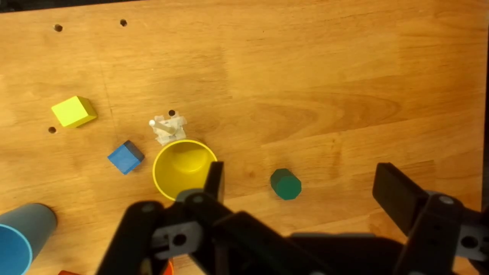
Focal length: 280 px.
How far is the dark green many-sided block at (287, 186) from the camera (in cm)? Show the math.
Physical size: about 4.9 cm
Opposite edges: (273, 172), (297, 196)
Apparent size = sqrt((297 - 273)^2 + (196 - 172)^2) = 34 px
Depth = focal length * physical size / apparent size = 280 * 4.9 / 34 = 40.4 cm
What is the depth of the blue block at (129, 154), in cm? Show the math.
Physical size: about 3.6 cm
Opposite edges: (116, 166), (137, 148)
Apparent size = sqrt((137 - 116)^2 + (166 - 148)^2) = 28 px
Depth = focal length * physical size / apparent size = 280 * 3.6 / 28 = 36.0 cm
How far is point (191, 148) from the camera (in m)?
0.40
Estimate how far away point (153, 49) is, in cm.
38.1
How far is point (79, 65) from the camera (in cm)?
37.1
